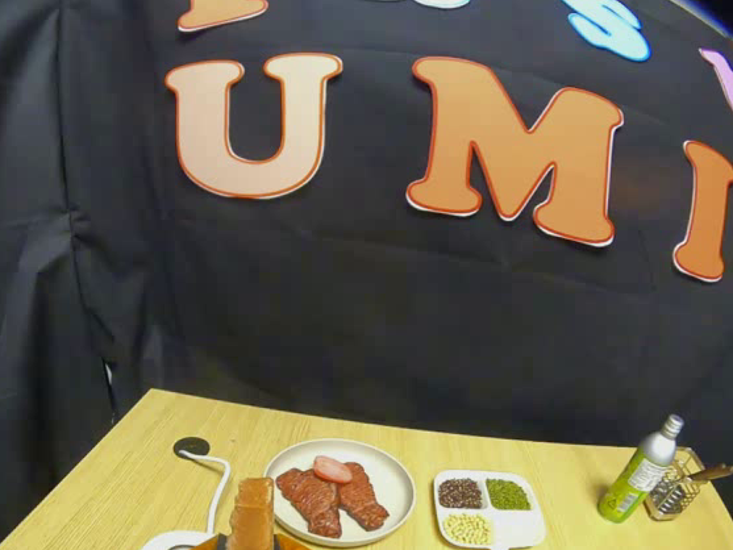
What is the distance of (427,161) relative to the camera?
68.1 cm

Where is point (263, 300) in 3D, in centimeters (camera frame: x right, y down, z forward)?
(-18.9, 5.3, 78.3)

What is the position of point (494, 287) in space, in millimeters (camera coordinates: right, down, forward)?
(219, 15, 720)

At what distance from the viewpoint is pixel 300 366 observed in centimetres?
79.9

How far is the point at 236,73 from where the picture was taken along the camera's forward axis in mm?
679

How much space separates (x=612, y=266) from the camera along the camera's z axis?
0.686 meters

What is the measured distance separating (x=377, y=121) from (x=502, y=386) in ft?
1.845

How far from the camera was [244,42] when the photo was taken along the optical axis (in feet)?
2.173

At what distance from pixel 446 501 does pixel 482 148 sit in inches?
23.44

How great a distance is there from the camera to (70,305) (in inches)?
27.89

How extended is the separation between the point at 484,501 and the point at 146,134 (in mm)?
912

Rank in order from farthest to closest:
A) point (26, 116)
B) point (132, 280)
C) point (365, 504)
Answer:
point (132, 280) → point (26, 116) → point (365, 504)

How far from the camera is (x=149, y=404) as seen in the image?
2.028ft

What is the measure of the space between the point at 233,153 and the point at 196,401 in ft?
1.664

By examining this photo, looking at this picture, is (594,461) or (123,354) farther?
(123,354)

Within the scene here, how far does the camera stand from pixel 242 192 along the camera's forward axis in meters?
0.736

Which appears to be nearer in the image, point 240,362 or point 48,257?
point 48,257

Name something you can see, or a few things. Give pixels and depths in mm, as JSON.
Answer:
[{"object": "plate", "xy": [396, 491], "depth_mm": 497}]
